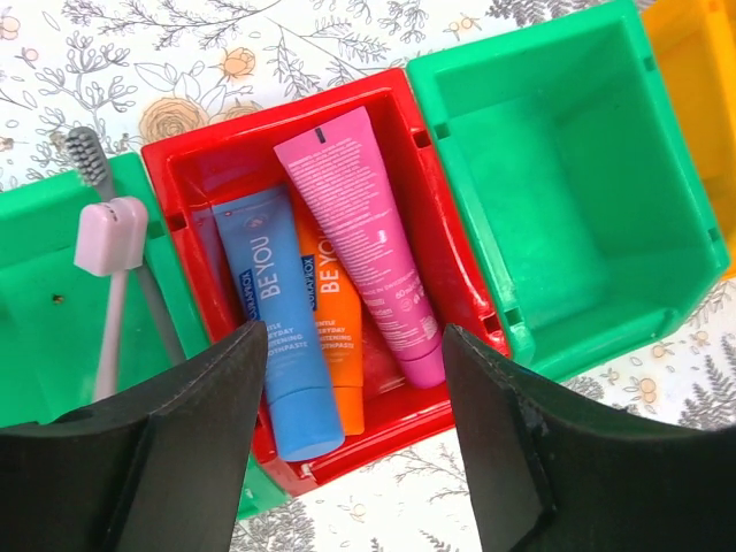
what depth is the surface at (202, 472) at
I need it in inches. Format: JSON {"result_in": 3.6}
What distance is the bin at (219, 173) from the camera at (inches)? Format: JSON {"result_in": 8.8}
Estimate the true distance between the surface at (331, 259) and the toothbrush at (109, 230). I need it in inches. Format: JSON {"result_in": 4.3}
